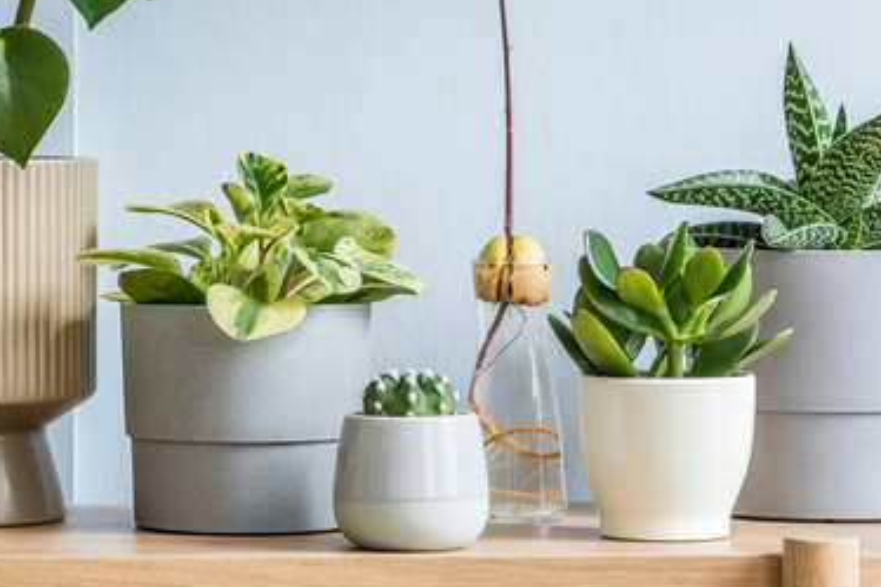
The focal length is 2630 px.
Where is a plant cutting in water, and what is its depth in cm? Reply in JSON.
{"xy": [505, 251], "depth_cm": 146.7}
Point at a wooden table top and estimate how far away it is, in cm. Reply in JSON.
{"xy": [114, 576], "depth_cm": 132.2}
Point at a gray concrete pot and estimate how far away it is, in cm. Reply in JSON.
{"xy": [868, 385], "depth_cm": 143.2}
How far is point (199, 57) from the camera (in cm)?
163.6
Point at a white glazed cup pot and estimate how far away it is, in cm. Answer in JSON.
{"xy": [665, 453], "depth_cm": 137.1}
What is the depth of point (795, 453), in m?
1.440
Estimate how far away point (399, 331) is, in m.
1.634
